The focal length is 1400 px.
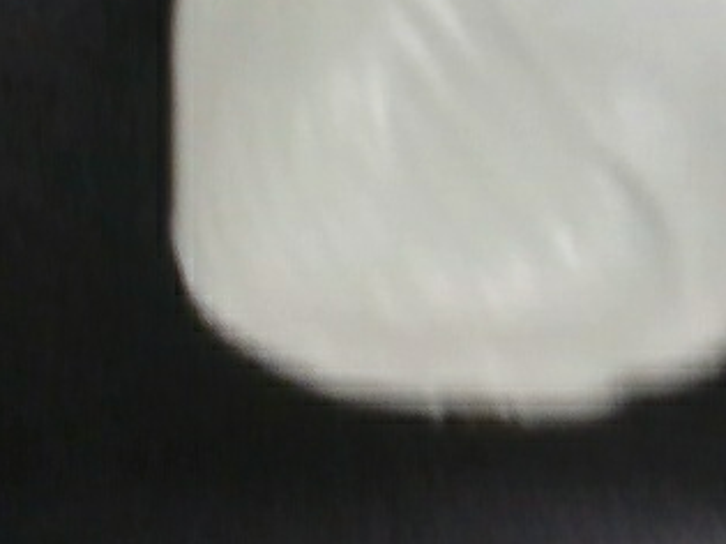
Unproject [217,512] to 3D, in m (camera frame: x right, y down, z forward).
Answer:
(-0.012, 0.020, 0.118)

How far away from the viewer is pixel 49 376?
118 millimetres

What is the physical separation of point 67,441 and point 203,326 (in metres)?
0.015

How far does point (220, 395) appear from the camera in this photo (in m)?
0.118

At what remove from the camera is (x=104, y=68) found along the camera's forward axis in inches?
4.60

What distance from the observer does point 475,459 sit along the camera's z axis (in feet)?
0.387

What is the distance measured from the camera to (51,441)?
11.8 cm

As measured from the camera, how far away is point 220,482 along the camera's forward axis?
0.118 m

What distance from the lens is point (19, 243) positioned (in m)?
0.117

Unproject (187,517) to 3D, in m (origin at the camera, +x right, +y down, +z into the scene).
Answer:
(-0.015, 0.021, 0.118)

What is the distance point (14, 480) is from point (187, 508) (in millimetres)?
15

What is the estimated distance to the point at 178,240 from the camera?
11.6 cm

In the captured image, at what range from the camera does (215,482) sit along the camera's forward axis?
118mm

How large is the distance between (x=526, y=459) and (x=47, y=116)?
1.94 inches

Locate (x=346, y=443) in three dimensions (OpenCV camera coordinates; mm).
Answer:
(-1, 14, 118)
